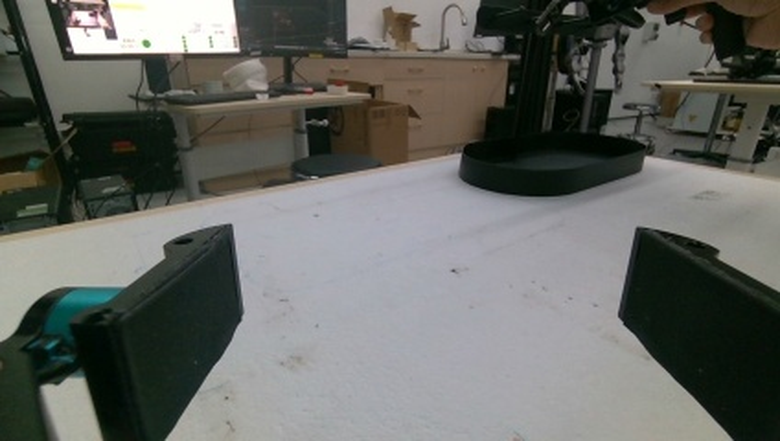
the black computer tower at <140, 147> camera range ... 2387 millimetres
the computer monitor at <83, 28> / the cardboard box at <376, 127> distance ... 1397 millimetres
